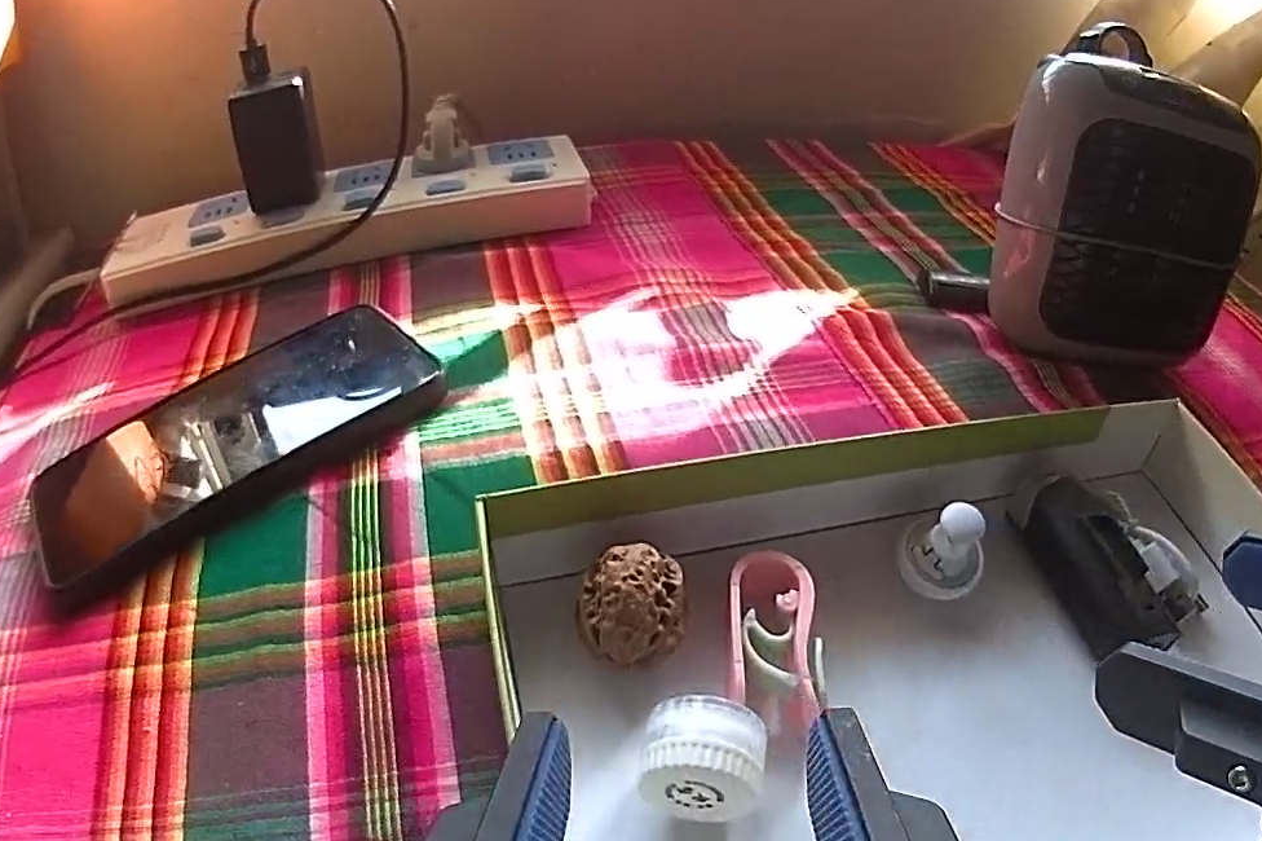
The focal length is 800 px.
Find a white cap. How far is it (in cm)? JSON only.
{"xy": [702, 745], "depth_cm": 16.0}
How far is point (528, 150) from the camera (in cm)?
38.6
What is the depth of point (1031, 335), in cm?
30.7
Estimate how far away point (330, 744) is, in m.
0.184
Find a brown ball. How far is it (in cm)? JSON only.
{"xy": [631, 606], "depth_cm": 18.5}
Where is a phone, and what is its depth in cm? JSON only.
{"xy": [308, 401], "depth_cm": 25.6}
